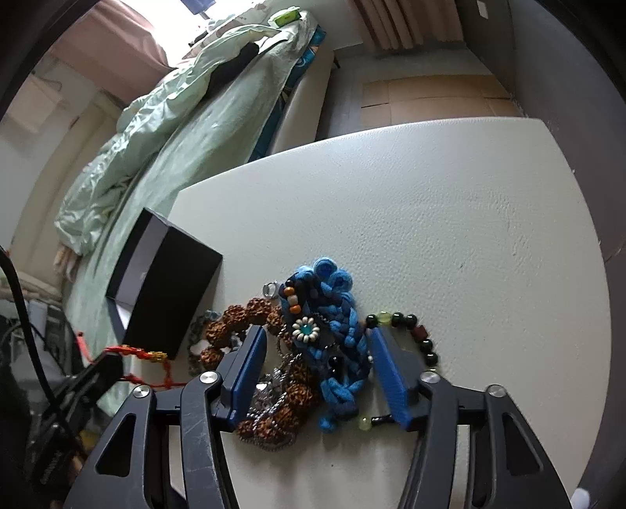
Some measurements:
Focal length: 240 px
**Question:** Estimate the distance from the camera to the surface at (455,177). Measure in inches.
**Answer:** 5.0 inches

**Question:** How much distance separates the camera from the surface at (284,416)? Measure in inches.
**Answer:** 4.5 inches

**Question:** depth of the surface at (379,139)
Measure in inches.
**Answer:** 6.5 inches

**Question:** I want to know how far the surface at (280,197) is from the camera. Measure in inches.
**Answer:** 7.5 inches

